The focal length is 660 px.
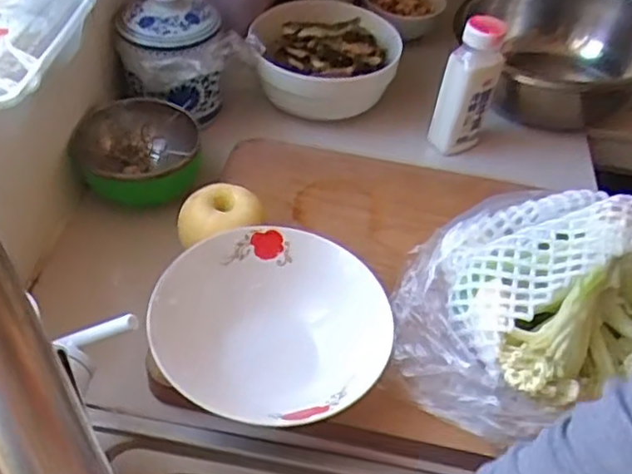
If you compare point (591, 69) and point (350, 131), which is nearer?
point (350, 131)

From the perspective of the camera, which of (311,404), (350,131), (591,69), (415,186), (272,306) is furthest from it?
(591,69)

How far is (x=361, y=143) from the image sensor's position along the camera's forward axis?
0.749 meters

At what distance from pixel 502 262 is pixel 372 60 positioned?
0.366 meters

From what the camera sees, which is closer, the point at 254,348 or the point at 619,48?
the point at 254,348

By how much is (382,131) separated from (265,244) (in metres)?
0.289

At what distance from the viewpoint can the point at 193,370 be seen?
457 millimetres

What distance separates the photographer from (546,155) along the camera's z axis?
806 mm

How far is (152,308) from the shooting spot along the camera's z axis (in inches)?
18.59

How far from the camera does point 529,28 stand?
0.860 metres

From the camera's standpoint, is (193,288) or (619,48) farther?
(619,48)

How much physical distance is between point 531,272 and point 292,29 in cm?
44.8

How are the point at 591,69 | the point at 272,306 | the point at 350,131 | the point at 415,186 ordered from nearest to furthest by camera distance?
the point at 272,306
the point at 415,186
the point at 350,131
the point at 591,69

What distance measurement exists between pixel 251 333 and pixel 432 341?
13.6cm

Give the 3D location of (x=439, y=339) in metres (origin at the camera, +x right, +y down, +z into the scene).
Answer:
(0.085, 0.071, 0.456)

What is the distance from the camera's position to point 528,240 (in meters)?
0.466

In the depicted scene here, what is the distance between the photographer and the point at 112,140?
676 millimetres

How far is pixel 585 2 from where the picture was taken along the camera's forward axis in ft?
2.687

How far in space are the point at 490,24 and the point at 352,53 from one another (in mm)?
155

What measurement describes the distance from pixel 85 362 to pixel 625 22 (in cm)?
72.6

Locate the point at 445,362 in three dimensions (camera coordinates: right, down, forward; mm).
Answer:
(87, 85, 448)

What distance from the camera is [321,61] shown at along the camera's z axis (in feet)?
2.497

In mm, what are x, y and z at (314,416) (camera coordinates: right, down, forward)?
(-1, 119, 433)
